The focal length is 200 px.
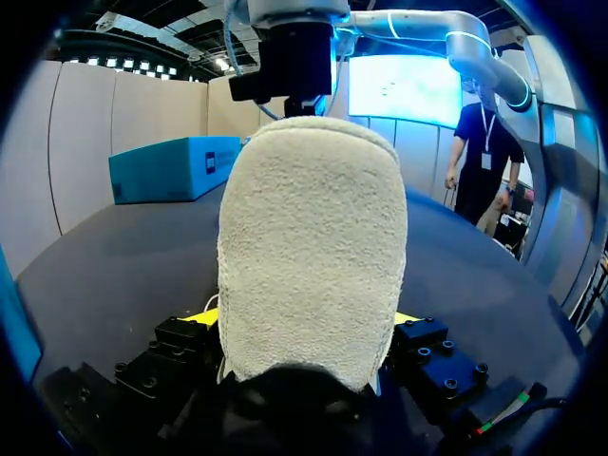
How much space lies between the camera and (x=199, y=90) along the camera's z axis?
1993 millimetres

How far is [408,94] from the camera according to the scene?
3.955 ft

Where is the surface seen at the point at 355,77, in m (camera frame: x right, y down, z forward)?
(0.501, -1.460, 1.427)

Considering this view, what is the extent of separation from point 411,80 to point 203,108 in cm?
257.6

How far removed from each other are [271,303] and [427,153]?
2.354 m

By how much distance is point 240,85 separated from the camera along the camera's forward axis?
17.9 cm

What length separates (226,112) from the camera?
7.191 feet

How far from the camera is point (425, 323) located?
0.235 ft

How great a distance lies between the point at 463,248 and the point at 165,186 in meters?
0.595

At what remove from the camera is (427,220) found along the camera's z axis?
13.59 inches

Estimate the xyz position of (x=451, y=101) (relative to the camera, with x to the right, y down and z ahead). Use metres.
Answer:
(1.156, -1.019, 0.973)

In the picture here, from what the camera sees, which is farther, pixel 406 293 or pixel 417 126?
pixel 417 126

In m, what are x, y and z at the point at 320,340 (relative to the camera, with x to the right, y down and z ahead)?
(0.006, 0.033, 0.055)

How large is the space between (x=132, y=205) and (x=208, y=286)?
42.2cm

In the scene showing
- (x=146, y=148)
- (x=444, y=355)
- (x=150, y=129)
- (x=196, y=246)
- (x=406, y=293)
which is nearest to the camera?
(x=444, y=355)

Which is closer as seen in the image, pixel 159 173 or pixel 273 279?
pixel 273 279

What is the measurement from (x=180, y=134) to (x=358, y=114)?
7.054 ft

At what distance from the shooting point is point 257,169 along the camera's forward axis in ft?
0.189

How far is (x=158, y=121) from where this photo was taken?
1658mm

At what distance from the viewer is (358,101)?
59.97 inches

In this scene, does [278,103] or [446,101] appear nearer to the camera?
[446,101]

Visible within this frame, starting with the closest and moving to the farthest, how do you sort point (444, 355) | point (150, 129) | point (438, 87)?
point (444, 355) < point (438, 87) < point (150, 129)

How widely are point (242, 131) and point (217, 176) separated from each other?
216.5cm
